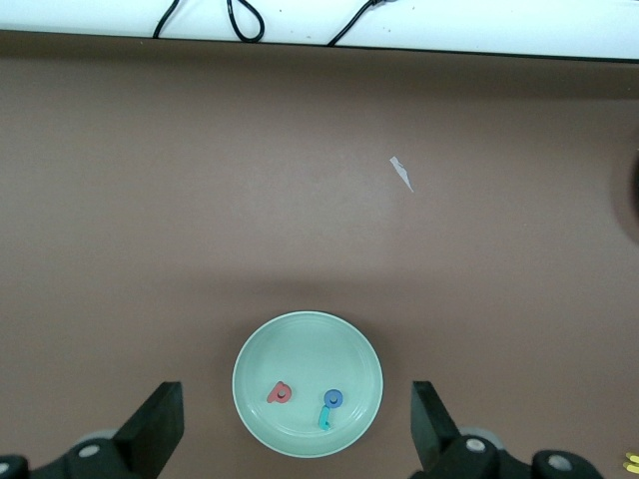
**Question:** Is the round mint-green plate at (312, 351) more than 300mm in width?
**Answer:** No

